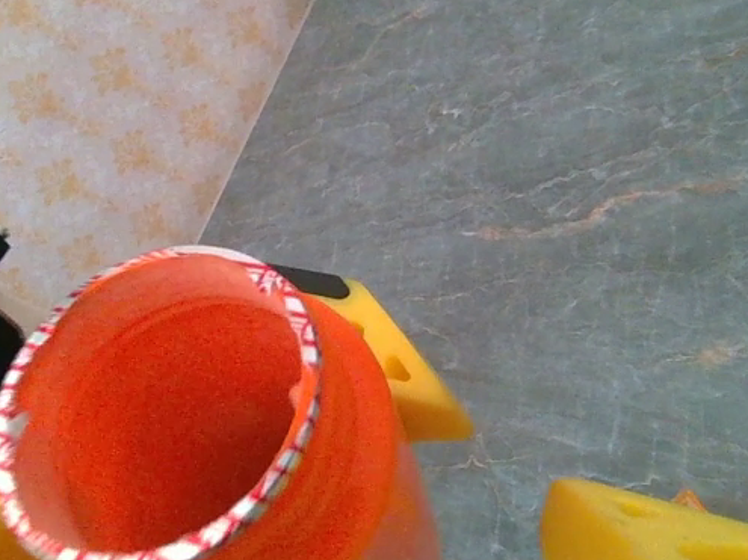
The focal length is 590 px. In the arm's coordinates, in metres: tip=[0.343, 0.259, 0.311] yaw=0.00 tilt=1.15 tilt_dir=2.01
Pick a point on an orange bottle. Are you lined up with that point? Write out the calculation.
Orange bottle: at (201, 456)
Going straight down, the gripper lands at: (303, 506)
Gap right in the image ≈ -0.014 m
Gap up in the image ≈ 0.008 m
Image right, in the arm's axes = (cos(yaw), sin(yaw)) = (cos(0.00), sin(0.00)) = (1.000, 0.000)
Image up, in the arm's axes = (-sin(yaw), cos(yaw)) = (0.000, 1.000)
Move = gap right · image right + gap up · image up = -0.014 · (1.000, 0.000) + 0.008 · (0.000, 1.000) = (-0.014, 0.008) m
Goal = tip + move = (0.343, 0.259) + (-0.014, 0.008) = (0.329, 0.267) m
Distance to move = √((-0.014)² + 0.008²) = 0.016 m
Lined up (within 0.02 m)? 0.016 < 0.02, so yes
